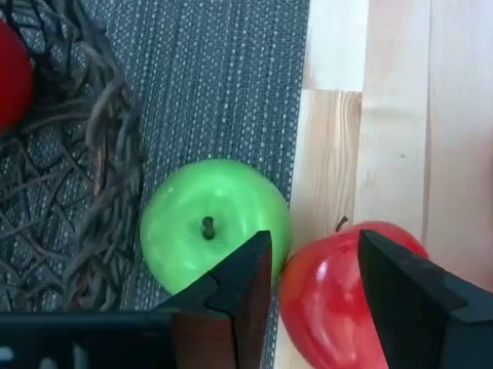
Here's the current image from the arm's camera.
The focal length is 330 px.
the green apple at (217, 203) side-to-side offset from the fingertips: 4 centimetres left
range to the basket at (46, 177): 24 centimetres
wrist-cam gripper alignment to the red apple at (325, 311): 1 centimetre right and 5 centimetres down
the basket at (46, 177) lateral side relative to the gripper: left
